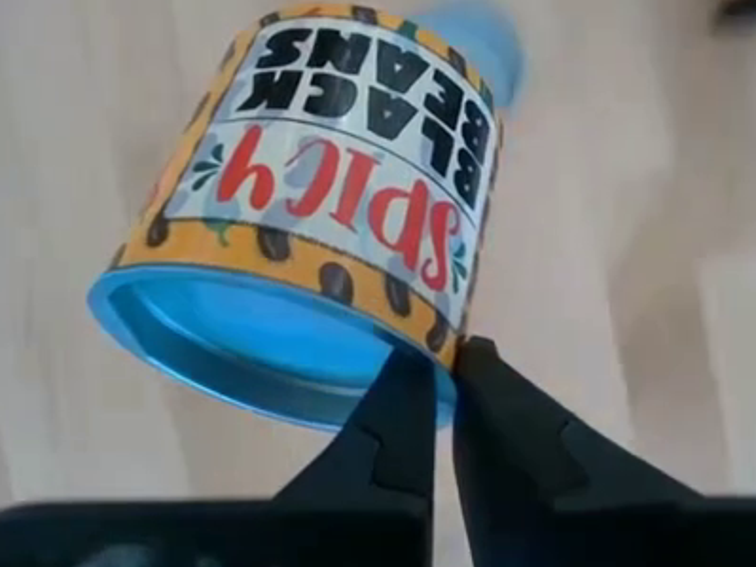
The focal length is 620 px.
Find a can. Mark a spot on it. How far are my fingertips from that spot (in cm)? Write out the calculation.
Where the fingertips would meet: pixel (429, 366), depth ≈ 10.9 cm
Can: pixel (294, 264), depth ≈ 8.4 cm
Forward = object depth - fingertip depth = 8.4 - 10.9 = -2.5 cm
Right of the fingertips ≈ -2.1 cm
Down from the fingertips ≈ -1.8 cm
Straight-line distance = √(forward² + right² + down²) = √((-2.5)² + (-2.1)² + (-1.8)²) = 3.7 cm
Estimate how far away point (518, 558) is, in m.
0.06
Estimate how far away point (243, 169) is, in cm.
9.1
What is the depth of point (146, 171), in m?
0.31
